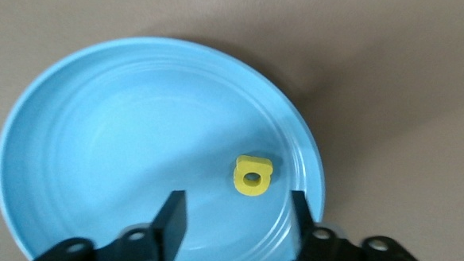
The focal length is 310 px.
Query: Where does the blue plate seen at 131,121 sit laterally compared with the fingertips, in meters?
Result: Maybe 0.07 m left.
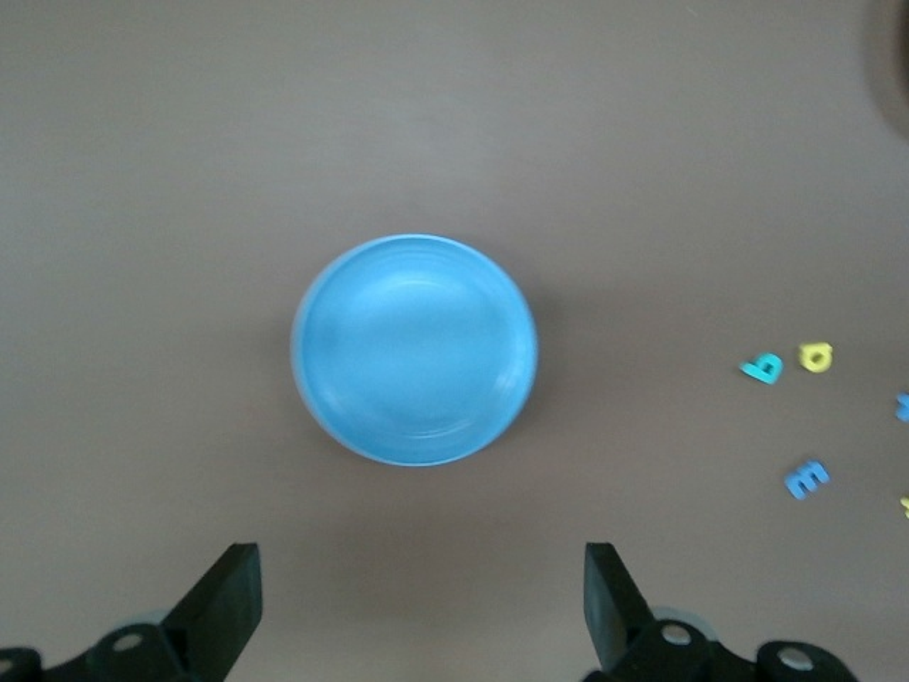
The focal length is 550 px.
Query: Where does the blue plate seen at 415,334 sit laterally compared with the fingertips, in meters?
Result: Maybe 0.03 m left.
